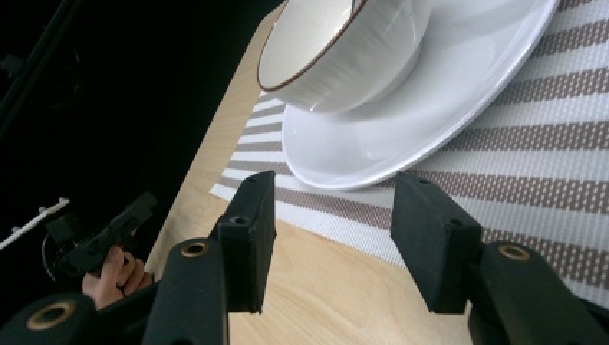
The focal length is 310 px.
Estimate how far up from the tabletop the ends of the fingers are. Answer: 6.2 centimeters.
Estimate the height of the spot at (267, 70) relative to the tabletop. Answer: 6.8 centimeters.
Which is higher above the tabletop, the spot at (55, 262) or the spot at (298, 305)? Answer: The spot at (55, 262).
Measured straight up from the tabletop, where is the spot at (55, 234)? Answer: 13.1 centimeters.
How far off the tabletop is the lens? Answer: 12.8 centimeters.
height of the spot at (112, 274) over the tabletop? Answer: 5.8 centimeters.
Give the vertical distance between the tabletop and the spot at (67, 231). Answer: 12.2 centimeters.
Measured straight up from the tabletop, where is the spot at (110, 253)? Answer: 7.2 centimeters.
